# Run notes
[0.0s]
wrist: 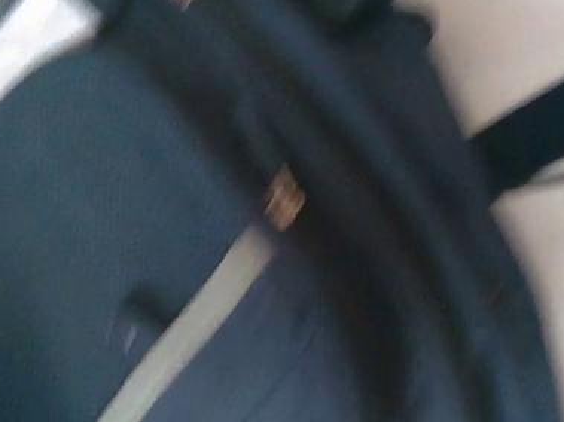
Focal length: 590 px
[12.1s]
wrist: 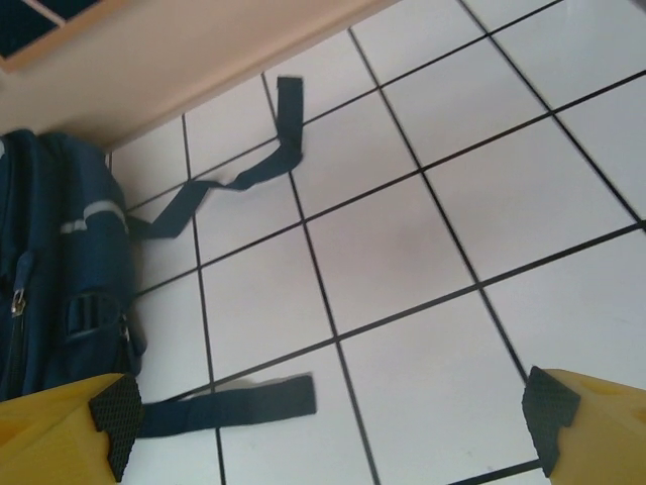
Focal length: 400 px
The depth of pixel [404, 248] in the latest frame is 283 mm.
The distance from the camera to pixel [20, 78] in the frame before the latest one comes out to 193 mm.
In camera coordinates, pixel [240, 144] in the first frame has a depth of 165 mm.
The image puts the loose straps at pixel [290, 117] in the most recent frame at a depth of 374 mm.
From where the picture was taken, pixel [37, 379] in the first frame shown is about 184 mm away.
